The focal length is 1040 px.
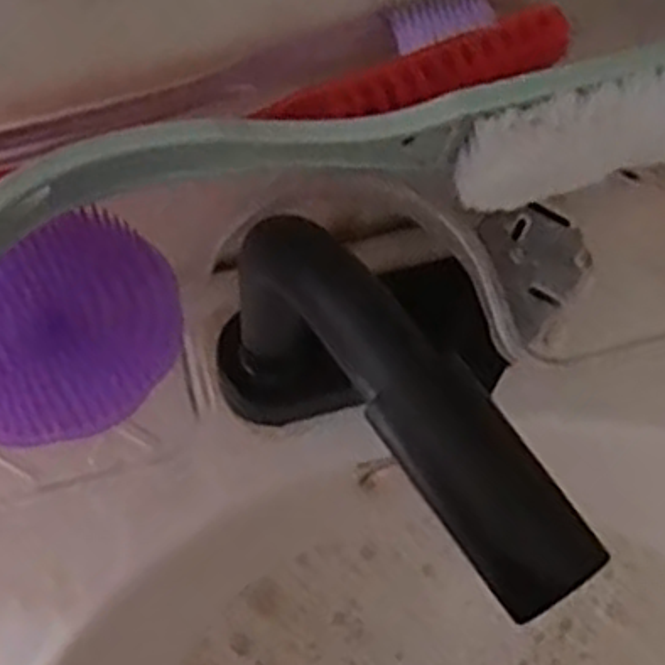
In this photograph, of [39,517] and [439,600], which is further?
[439,600]

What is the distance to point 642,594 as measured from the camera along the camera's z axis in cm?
52.0

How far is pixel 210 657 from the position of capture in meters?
0.509

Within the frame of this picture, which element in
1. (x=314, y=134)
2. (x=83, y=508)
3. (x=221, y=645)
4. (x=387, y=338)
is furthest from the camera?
(x=221, y=645)

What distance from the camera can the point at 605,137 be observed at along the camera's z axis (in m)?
0.308

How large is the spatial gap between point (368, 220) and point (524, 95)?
7.44 inches

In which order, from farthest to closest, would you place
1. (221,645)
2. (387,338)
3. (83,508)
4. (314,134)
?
(221,645), (83,508), (314,134), (387,338)

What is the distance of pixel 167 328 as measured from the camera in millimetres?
292

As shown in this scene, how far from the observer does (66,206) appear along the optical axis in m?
0.298

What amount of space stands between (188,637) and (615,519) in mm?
213

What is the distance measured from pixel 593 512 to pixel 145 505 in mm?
220

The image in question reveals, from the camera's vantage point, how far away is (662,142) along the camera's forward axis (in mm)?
324

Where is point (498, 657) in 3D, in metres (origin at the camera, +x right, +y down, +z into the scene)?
(0.080, 0.156, 0.521)

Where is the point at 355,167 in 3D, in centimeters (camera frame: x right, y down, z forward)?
(0.7, -5.0, 31.8)

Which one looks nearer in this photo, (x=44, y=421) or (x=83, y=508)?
(x=44, y=421)

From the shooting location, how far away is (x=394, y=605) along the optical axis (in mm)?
521

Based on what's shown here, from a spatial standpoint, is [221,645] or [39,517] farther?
[221,645]

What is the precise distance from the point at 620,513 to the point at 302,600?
0.523 ft

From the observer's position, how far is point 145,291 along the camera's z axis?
0.298 m

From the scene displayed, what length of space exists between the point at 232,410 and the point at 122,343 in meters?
0.161

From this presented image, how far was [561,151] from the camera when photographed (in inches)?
11.99

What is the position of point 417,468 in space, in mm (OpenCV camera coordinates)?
(22, 34, 270)
